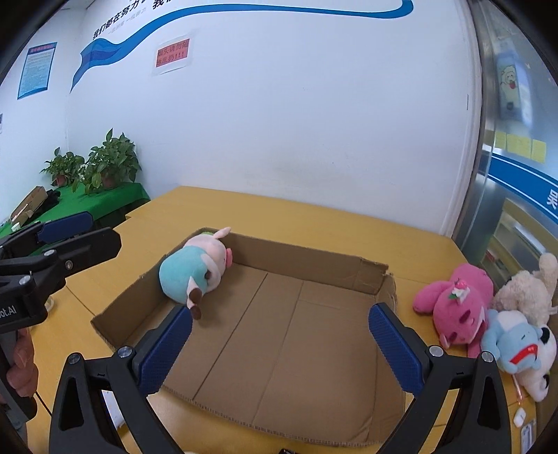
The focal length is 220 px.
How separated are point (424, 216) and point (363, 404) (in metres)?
0.834

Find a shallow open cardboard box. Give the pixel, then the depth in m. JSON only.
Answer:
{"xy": [279, 335], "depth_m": 0.354}

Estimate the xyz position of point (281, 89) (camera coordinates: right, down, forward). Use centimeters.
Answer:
(1.1, -60.8, 70.2)

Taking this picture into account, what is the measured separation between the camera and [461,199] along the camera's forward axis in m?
0.679

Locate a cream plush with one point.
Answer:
(526,290)

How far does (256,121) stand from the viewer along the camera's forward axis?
0.796 metres

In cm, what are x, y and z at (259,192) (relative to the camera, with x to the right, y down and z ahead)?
(-9.1, -22.5, 96.0)

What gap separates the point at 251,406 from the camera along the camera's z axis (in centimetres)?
23.7

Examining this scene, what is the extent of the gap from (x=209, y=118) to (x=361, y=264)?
88.7 centimetres

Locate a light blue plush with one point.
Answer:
[515,342]

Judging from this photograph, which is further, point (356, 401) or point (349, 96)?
point (349, 96)

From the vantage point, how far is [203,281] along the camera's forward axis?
1.210 ft

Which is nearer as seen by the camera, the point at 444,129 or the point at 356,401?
the point at 356,401

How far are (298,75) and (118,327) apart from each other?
95.4 centimetres

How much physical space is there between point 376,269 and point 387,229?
413mm

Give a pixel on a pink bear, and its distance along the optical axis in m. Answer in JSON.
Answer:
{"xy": [457, 304], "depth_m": 0.299}

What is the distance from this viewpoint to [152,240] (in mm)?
584

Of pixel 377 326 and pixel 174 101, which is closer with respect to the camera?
pixel 377 326

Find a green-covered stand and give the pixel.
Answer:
(93, 202)

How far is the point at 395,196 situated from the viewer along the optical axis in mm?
793

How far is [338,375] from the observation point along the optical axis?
0.287 meters

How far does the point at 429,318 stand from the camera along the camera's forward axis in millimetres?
389
